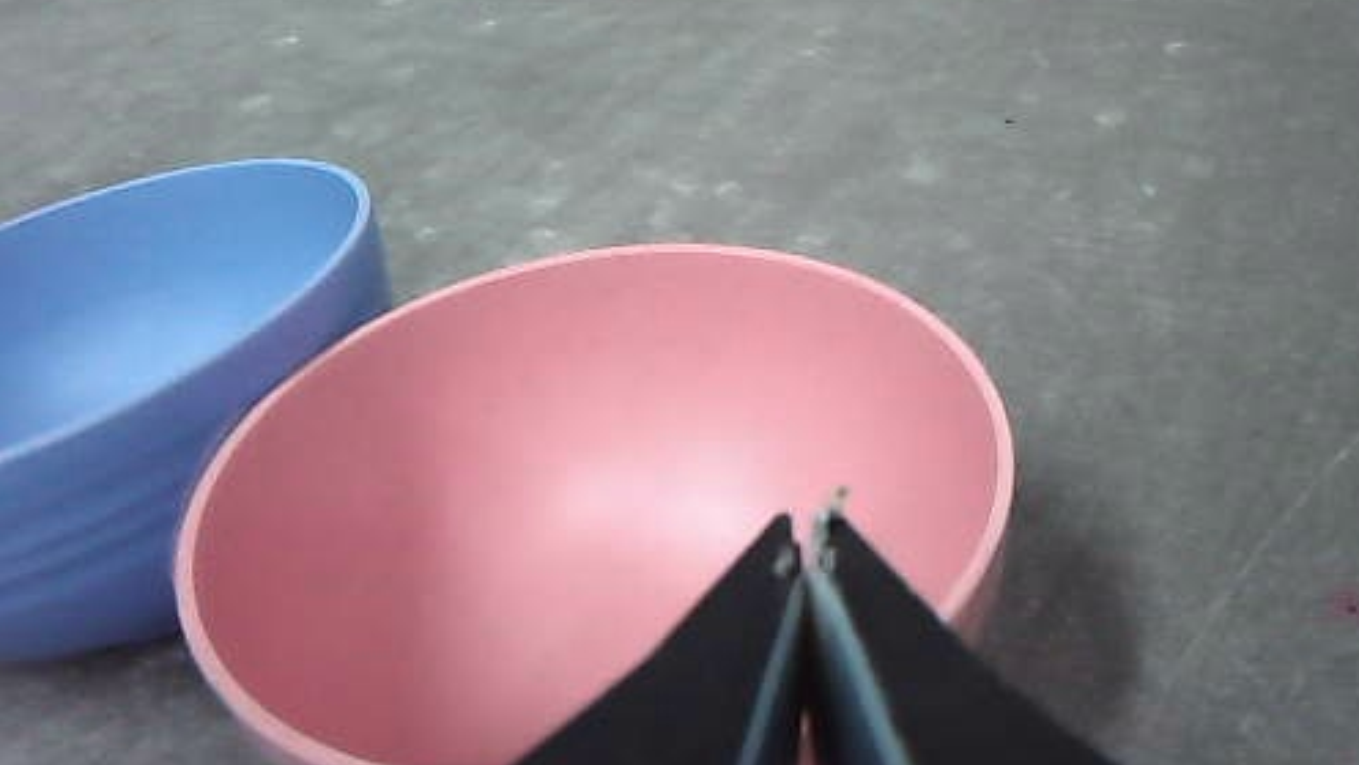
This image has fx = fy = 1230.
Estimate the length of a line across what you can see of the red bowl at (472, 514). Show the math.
Actual span: about 14.5 cm
Edges: (181, 619), (982, 372)
Span in the image = sqrt((982 - 181)^2 + (619 - 372)^2) = 838 px
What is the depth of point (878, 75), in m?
0.557
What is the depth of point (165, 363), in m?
0.347
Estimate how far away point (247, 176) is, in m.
0.336
